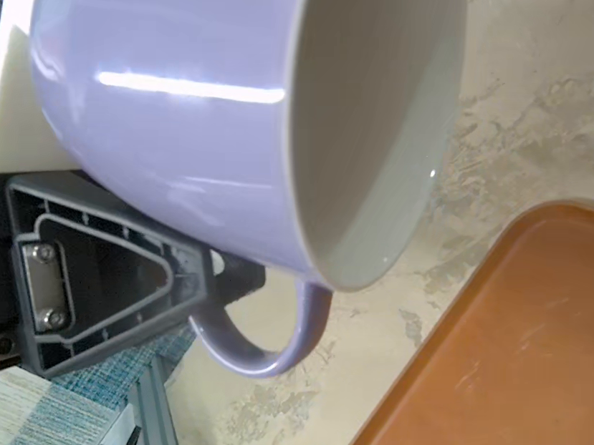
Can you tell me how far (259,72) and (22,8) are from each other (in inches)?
5.02

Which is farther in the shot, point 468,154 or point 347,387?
point 468,154

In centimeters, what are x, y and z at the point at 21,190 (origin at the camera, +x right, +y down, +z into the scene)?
(-9.3, -0.9, 16.7)

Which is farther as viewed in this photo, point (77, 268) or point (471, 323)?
point (471, 323)

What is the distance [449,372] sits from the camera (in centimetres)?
31.8

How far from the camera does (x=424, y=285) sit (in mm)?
384

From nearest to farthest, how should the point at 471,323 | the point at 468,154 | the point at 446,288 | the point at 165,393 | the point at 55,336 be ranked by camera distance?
the point at 55,336, the point at 471,323, the point at 446,288, the point at 468,154, the point at 165,393

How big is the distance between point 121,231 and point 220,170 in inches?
3.26

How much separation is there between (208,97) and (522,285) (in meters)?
0.288

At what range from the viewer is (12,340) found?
182 millimetres

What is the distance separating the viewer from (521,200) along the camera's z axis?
35.8 centimetres

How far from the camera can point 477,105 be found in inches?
18.22

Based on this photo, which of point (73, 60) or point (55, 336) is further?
point (55, 336)

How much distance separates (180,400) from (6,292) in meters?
0.453

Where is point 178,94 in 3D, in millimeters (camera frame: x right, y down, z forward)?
(-21, -21, 89)

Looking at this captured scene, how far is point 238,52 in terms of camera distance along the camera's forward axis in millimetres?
78

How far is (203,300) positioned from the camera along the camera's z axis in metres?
0.139

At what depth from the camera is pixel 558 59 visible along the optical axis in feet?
1.351

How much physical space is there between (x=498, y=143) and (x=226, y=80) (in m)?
0.381

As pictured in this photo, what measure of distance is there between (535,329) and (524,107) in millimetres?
201

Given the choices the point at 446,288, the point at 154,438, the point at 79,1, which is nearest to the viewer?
the point at 79,1

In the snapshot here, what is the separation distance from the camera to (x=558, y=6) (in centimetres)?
45.1

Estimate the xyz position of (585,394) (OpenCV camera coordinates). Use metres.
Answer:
(0.154, 0.086, 0.248)
